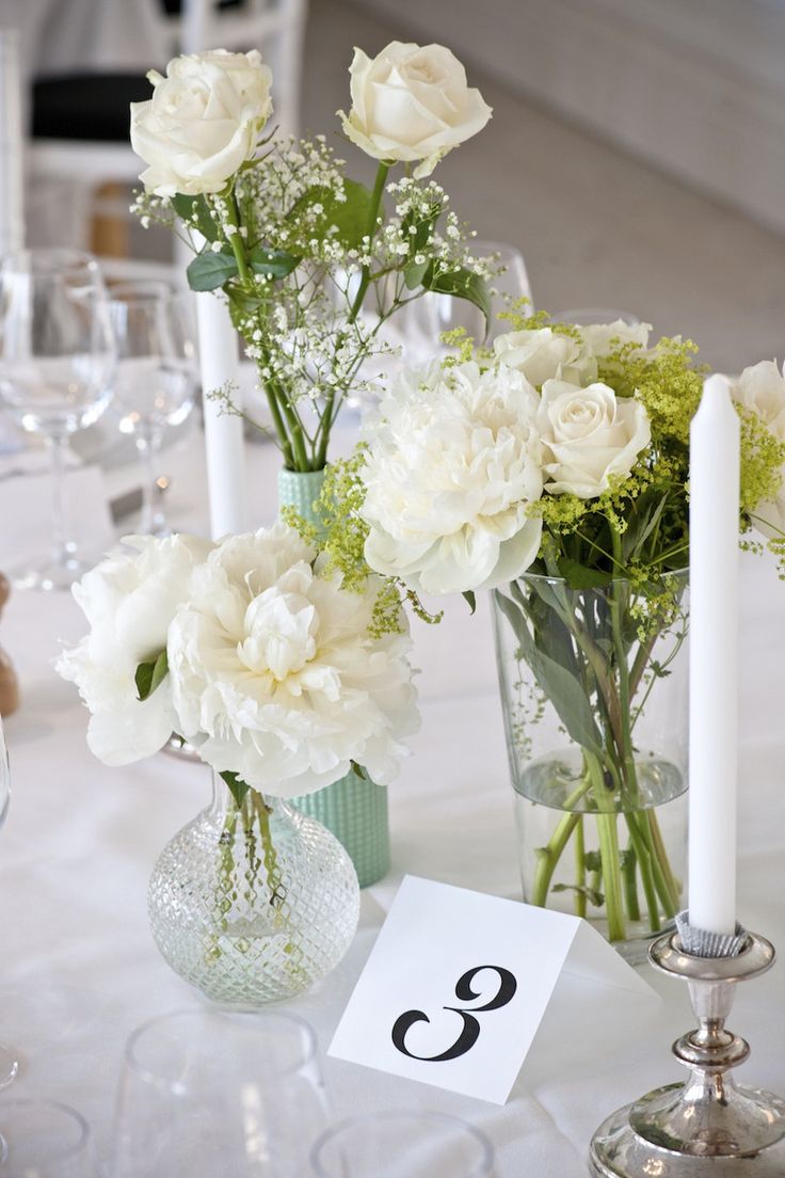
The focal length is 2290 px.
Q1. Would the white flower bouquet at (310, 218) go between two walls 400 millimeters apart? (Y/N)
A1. Y

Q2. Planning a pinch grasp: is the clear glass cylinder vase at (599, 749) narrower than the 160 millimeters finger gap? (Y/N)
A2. Y

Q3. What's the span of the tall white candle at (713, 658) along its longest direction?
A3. 215 millimeters

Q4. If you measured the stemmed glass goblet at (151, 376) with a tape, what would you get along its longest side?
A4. 180 millimeters

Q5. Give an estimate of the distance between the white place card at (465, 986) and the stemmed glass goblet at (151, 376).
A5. 709 millimeters

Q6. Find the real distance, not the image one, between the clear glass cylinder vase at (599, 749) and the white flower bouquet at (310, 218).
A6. 284 millimeters

